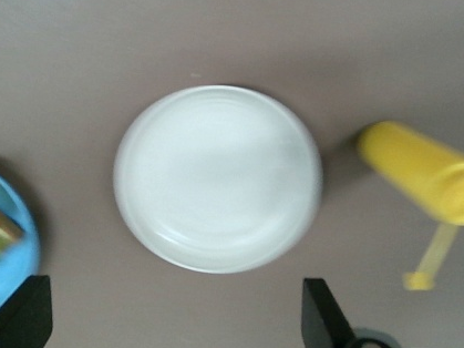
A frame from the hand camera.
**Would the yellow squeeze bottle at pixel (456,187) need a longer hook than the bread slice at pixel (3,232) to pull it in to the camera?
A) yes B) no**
B

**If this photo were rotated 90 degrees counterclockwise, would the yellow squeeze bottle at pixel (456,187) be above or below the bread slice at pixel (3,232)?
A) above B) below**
A

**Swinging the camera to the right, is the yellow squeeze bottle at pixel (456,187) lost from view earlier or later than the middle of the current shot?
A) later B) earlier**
A

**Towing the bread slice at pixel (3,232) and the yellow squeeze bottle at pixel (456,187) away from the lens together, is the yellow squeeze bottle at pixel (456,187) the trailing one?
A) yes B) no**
A

